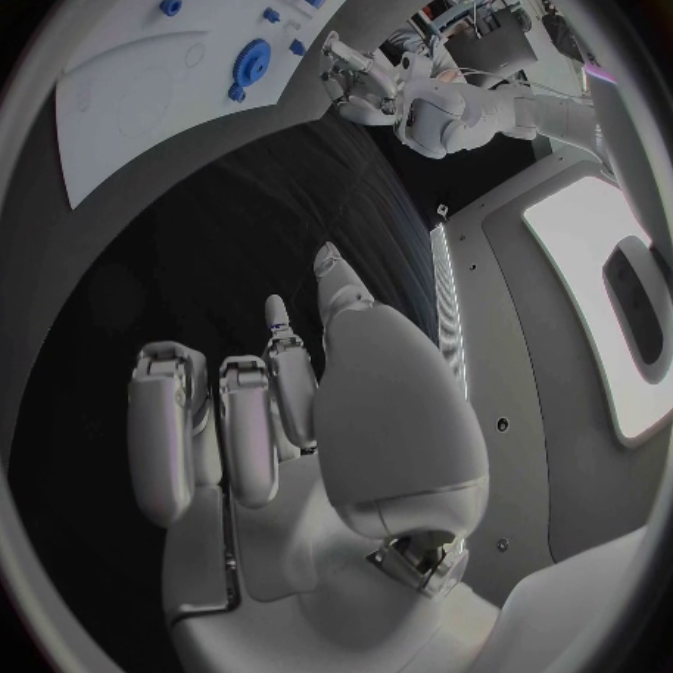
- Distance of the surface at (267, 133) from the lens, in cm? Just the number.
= 34
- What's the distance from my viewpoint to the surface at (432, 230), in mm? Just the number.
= 2618
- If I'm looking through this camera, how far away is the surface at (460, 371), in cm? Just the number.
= 138
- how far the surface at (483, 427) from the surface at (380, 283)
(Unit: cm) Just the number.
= 107
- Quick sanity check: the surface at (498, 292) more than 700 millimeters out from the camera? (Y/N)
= Y
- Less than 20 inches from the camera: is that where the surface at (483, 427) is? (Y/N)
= N
